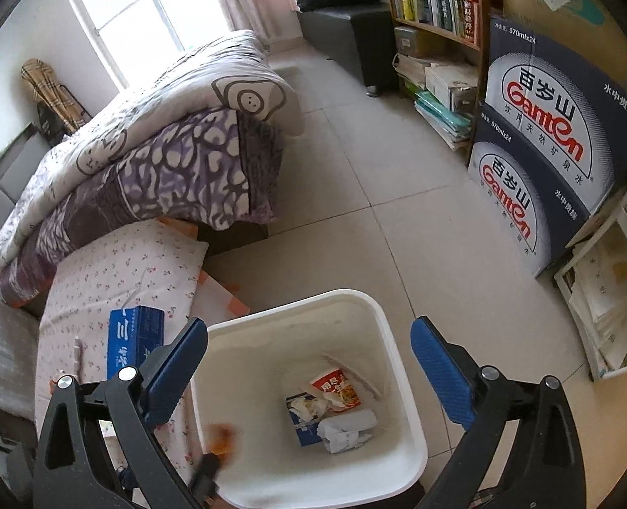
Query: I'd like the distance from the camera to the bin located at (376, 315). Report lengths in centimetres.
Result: 23.7 centimetres
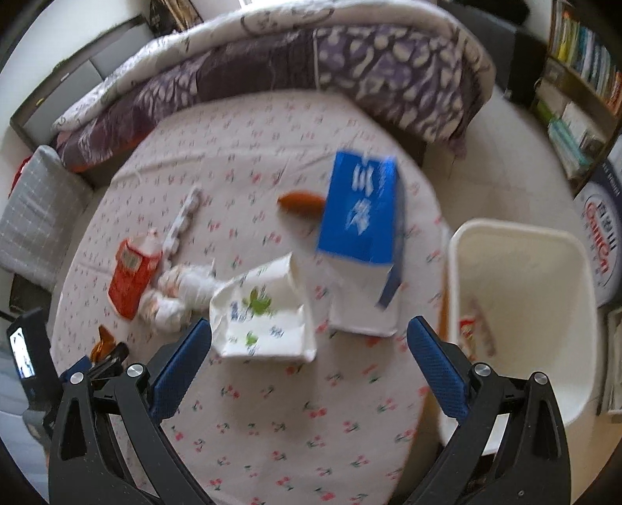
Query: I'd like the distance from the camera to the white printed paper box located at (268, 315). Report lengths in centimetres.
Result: 17.5 centimetres
